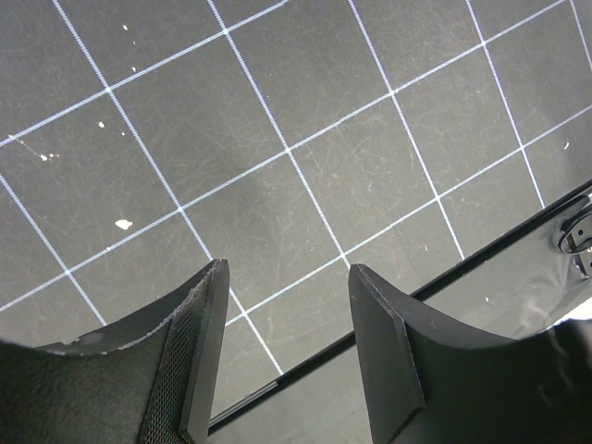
**Question:** What's the distance from my viewpoint to pixel (51, 244), in millimetres? Leave out the unit.
**Answer:** 290

**Question:** What's the distance from my viewpoint to the metal strip located at (468, 265), in millimetres? Leave out the unit.
**Answer:** 369

**Question:** What's the distance from my viewpoint to pixel (203, 212), in millimetres? Leave out the unit.
**Answer:** 310

**Question:** What's the distance from my viewpoint to pixel (166, 192), in millimetres? Leave out the unit.
**Answer:** 302

**Question:** What's the distance from my viewpoint to pixel (448, 271), in millimetres? Leave out the unit.
**Answer:** 365

**Question:** What's the distance from my viewpoint to pixel (129, 166), in millimetres? Leave out the unit.
**Answer:** 294

